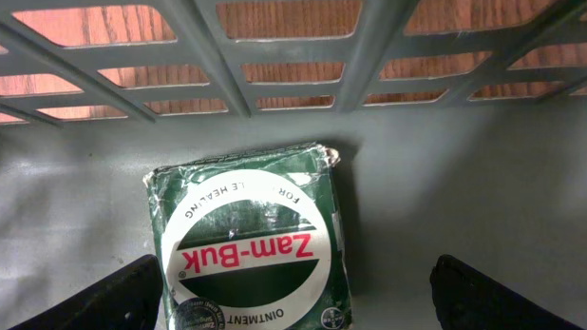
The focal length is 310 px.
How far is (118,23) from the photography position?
12.9cm

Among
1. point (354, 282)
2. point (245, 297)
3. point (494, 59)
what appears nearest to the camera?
point (494, 59)

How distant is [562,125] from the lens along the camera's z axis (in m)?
0.124

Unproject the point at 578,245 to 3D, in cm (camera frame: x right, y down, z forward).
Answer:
(11.4, 3.2, 12.2)

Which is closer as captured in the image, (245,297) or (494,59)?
(494,59)

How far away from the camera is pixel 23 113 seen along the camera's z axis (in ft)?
0.336

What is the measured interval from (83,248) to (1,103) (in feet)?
0.201

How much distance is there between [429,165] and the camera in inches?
4.87

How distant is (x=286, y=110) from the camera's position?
0.119 meters

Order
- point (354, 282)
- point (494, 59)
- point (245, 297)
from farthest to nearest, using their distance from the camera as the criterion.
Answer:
1. point (354, 282)
2. point (245, 297)
3. point (494, 59)

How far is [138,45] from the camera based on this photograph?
2.59 inches

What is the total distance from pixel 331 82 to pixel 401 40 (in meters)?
0.027

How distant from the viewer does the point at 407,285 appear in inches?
4.82

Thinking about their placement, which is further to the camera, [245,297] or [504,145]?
[504,145]

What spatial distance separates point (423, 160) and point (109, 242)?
0.430 ft

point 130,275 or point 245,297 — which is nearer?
point 130,275

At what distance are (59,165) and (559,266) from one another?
0.678 ft

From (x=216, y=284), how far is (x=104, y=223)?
0.192 feet

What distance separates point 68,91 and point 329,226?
0.294ft

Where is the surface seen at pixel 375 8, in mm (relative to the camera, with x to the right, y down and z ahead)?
(15, -28, 55)

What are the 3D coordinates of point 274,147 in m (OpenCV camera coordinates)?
(-0.008, -0.007, 0.124)

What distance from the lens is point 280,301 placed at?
10.1cm

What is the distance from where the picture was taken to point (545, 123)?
124 mm
